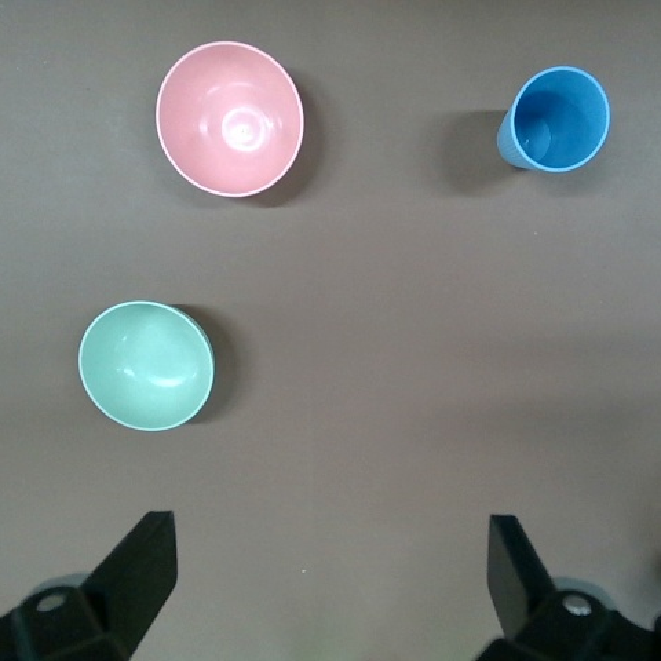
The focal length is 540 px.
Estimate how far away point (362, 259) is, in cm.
56.9
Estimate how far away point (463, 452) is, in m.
0.612
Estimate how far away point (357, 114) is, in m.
0.540
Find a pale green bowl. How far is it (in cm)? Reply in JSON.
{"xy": [146, 364], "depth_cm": 58.0}
